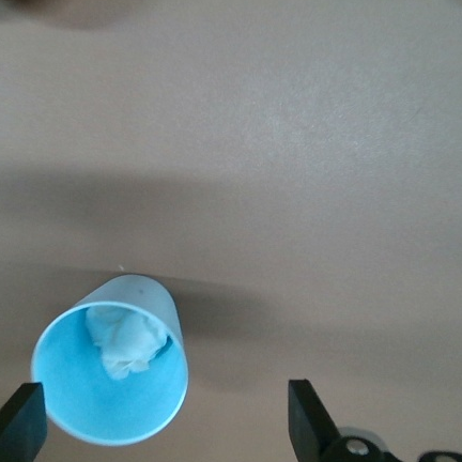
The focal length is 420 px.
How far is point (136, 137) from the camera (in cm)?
25.5
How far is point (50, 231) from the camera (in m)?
0.268
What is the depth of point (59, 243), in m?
0.269
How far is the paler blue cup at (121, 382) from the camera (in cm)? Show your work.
Actual span ≈ 7.7 cm
Edges: (85, 297), (145, 438)
Span in the image = √((145 - 85)² + (438 - 297)²) = 153 px
Distance from the camera = focal length × actual span / span in the image = 420 × 7.7 / 153 = 21.1 cm
